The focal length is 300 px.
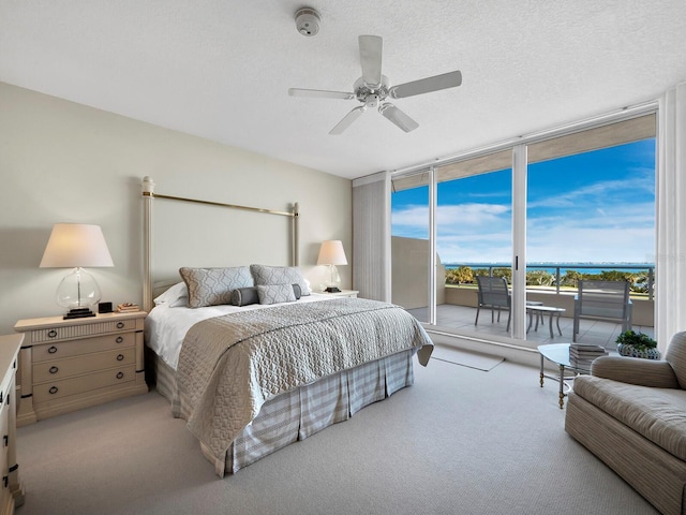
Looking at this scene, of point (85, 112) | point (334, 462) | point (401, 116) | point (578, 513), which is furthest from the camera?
point (85, 112)

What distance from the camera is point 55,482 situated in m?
1.68

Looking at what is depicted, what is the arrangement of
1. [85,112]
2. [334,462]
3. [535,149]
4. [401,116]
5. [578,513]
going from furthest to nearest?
[535,149] → [85,112] → [401,116] → [334,462] → [578,513]

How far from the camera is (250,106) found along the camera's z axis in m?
2.89

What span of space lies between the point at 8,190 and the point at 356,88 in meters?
2.96

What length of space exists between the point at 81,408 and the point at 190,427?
4.66 feet

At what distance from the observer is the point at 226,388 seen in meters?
1.80

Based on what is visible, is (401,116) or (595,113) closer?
(401,116)

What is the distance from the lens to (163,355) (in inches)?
98.7

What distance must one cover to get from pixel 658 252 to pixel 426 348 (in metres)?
2.27

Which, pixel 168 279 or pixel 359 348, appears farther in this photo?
pixel 168 279

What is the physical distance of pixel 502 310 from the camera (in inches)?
166

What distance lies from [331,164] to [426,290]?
2.46m

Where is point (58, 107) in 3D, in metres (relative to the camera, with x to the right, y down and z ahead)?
(-2.57, -1.35, 2.75)

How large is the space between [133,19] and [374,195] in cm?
384

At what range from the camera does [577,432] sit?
2045mm

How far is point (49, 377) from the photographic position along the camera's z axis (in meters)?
2.38

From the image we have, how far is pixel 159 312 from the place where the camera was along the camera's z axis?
9.30 ft

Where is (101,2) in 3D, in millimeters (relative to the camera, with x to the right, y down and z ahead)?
(-1368, -1440, 1723)

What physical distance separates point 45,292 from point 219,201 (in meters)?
1.85

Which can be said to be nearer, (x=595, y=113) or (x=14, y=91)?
(x=14, y=91)

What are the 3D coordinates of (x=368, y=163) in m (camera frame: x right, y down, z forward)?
(0.38, -1.43, 4.65)

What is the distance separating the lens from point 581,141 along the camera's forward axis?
3.52 meters
